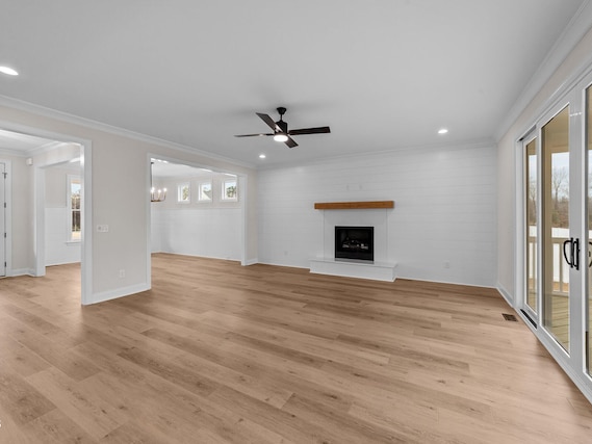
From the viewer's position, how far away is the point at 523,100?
3.03 m

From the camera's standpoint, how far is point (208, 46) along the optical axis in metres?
2.20

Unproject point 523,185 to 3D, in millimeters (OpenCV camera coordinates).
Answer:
(3005, -480, 3467)

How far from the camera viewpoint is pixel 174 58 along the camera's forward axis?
2.39 m

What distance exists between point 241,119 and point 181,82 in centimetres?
110

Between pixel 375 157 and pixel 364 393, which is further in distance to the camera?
pixel 375 157

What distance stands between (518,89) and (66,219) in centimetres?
943

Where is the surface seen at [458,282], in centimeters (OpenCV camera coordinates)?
(307, 114, 499)

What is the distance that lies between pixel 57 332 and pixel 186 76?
3.08m

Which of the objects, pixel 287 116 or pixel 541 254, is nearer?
pixel 541 254

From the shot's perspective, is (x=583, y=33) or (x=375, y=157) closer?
(x=583, y=33)

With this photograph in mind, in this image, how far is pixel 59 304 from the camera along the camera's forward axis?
155 inches

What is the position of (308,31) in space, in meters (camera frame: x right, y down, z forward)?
(0.10, -1.44, 2.01)

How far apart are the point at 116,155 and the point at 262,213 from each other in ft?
12.2

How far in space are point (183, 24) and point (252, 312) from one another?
3107 mm

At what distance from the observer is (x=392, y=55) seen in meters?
2.30

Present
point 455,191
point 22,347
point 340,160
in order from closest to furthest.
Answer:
1. point 22,347
2. point 455,191
3. point 340,160

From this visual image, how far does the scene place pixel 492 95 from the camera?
3052mm

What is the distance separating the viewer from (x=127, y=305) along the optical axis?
3.86 m

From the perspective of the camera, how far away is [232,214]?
7.88 meters

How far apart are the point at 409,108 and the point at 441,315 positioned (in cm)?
270

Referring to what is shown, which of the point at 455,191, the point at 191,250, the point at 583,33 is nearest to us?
the point at 583,33

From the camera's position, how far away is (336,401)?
182 cm
